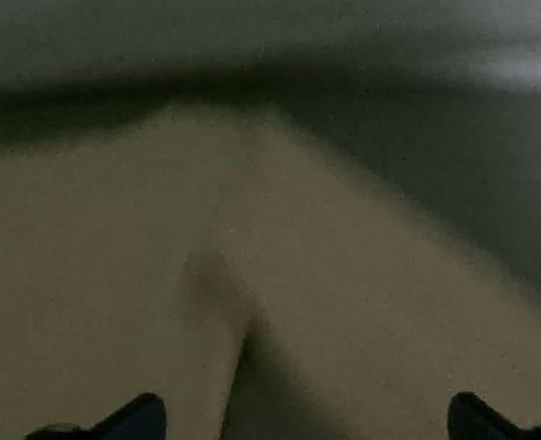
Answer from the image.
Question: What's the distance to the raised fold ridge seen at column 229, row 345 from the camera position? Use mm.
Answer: The raised fold ridge seen at column 229, row 345 sits about 238 millimeters away.

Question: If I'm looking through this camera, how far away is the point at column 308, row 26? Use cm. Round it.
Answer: 37 centimeters.

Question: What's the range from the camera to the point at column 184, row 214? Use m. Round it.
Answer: The depth is 0.32 meters.

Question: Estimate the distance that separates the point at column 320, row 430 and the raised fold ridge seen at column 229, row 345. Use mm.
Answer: Just about 60 millimeters.

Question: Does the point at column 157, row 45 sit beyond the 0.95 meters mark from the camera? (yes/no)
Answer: no

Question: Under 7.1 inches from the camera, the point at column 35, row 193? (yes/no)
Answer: no

